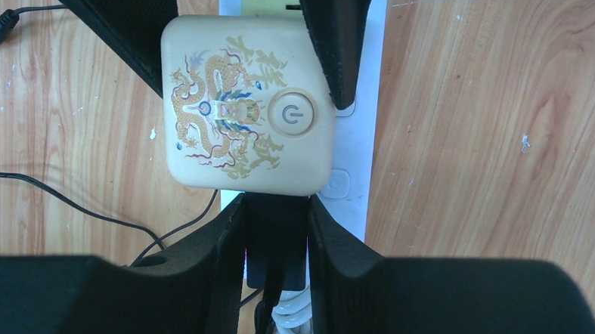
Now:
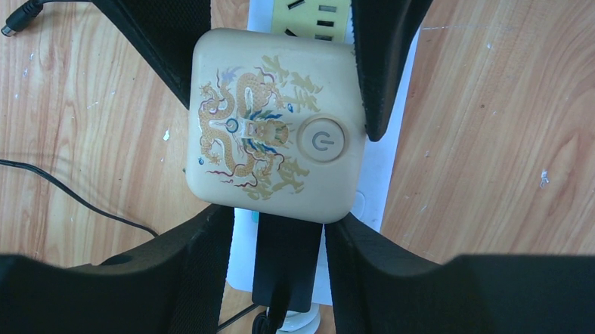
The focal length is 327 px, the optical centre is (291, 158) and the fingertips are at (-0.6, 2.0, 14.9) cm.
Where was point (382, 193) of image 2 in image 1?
[366, 170]
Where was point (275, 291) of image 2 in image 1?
[268, 273]
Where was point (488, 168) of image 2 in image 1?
[470, 137]
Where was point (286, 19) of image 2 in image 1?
[256, 6]
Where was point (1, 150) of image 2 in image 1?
out of view
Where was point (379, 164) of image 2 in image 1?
[360, 141]
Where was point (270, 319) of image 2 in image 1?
[265, 301]
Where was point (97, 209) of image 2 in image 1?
[92, 213]
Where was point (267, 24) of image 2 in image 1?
[237, 13]
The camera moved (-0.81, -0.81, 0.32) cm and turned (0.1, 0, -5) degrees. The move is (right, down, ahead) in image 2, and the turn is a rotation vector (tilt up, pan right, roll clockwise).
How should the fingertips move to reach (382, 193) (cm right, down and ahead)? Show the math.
Match in image 1: (366, 170)
Lens distortion: small
Without the rotation = (366, 170) rotated by (-0.1, 0, 5) degrees = (365, 177)
Shift in x = 365 - 382 = -17 px
Pixels from centre = 365 - 291 = 74 px
Depth = (focal length * move right - pixels from centre * move ahead) / shift = (327 * (-0.81) - 74 * 0.32) / (-17) = (-264.87 - 23.68) / (-17) = -288.55 / (-17) = 17.0 cm
Right of the camera = (x - centre x) * depth / focal length = (382 - 291) * 17.0 / 327 = 4.7 cm
Down from the camera = (y - centre y) * depth / focal length = (193 - 158) * 17.0 / 327 = 1.8 cm
From the fingertips = (right, down, depth) - fingertips = (4.7, 1.8, 17.0) - (-0.6, 2.0, 14.9) = (5.3, -0.2, 2.1) cm
Would the fingertips close on that exact spot? no
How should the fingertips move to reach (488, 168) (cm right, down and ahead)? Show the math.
Match in image 1: (470, 137)
Lens distortion: small
Without the rotation = (470, 137) rotated by (-0.1, 0, 5) degrees = (471, 153)
Shift in x = 471 - 488 = -17 px
Pixels from centre = 471 - 291 = 180 px
Depth = (focal length * move right - pixels from centre * move ahead) / shift = (327 * (-0.81) - 180 * 0.32) / (-17) = (-264.87 - 57.6) / (-17) = -322.47 / (-17) = 19.0 cm
Right of the camera: about 11.6 cm
Down from the camera: about 0.6 cm
From the fingertips = (right, down, depth) - fingertips = (11.6, 0.6, 19.0) - (-0.6, 2.0, 14.9) = (12.2, -1.4, 4.1) cm
Would the fingertips close on that exact spot? no
